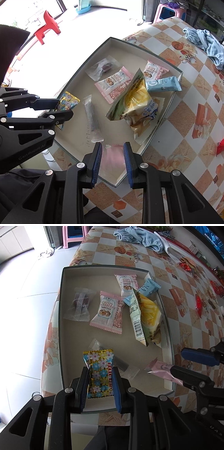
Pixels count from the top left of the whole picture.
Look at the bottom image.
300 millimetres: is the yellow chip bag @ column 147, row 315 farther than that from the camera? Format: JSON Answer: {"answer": false}
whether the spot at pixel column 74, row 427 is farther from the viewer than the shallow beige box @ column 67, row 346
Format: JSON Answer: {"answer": true}
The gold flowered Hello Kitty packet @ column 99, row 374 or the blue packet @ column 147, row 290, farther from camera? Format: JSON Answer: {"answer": "blue packet"}
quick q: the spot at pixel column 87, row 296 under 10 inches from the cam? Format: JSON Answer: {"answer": true}
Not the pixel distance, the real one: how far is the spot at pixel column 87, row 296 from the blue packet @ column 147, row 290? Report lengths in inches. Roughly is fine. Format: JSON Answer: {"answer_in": 5}
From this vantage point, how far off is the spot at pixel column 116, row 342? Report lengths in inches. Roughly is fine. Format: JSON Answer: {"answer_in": 8}
